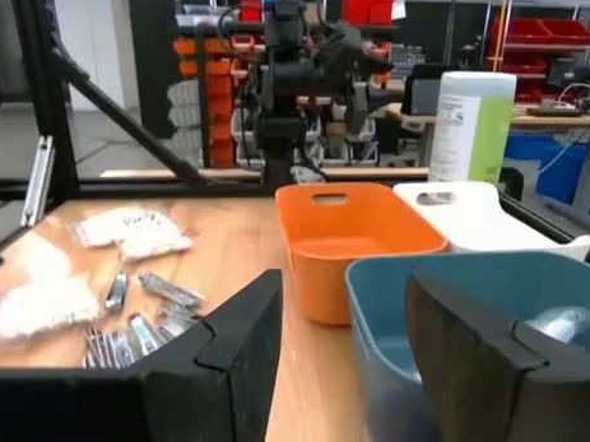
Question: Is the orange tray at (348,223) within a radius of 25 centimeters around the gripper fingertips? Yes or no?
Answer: no

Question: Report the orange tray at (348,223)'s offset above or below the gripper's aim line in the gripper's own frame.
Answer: down by 14.5 centimeters

